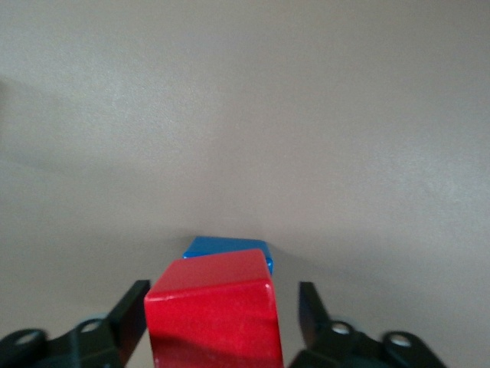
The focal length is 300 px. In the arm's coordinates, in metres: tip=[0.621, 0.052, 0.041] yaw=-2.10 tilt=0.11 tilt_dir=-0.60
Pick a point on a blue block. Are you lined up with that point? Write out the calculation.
Blue block: pixel (204, 245)
Where the gripper would land: (227, 293)
Error right in the picture ≈ -0.015 m
Error up in the picture ≈ 0.021 m
Picture right, in the arm's axes = (cos(yaw), sin(yaw)) = (cos(-2.10), sin(-2.10)) = (-0.505, -0.863)
Picture up, in the arm's axes = (-sin(yaw), cos(yaw)) = (0.863, -0.505)
Move = error right · picture right + error up · picture up = -0.015 · (-0.505, -0.863) + 0.021 · (0.863, -0.505) = (0.026, 0.002) m
New position = tip + move = (0.621, 0.052) + (0.026, 0.002) = (0.647, 0.054) m
Distance to move = √(0.026² + 0.002²) = 0.026 m
Lined up (within 0.02 m)? 0.026 ≥ 0.02, so no
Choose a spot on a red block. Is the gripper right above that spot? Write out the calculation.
Red block: pixel (210, 307)
Where the gripper would land: (227, 293)
Error right in the picture ≈ -0.003 m
Error up in the picture ≈ 0.013 m (measured in the arm's xy plane; from this camera angle, the point appears below the landing spot)
Picture right, in the arm's axes = (cos(yaw), sin(yaw)) = (cos(-2.10), sin(-2.10)) = (-0.505, -0.863)
Picture up, in the arm's axes = (-sin(yaw), cos(yaw)) = (0.863, -0.505)
Move = error right · picture right + error up · picture up = -0.003 · (-0.505, -0.863) + 0.013 · (0.863, -0.505) = (0.013, -0.004) m
New position = tip + move = (0.621, 0.052) + (0.013, -0.004) = (0.634, 0.048) m
Distance to move = √(0.013² + (-0.004)²) = 0.014 m
Lined up (within 0.02 m)? 0.014 < 0.02, so yes
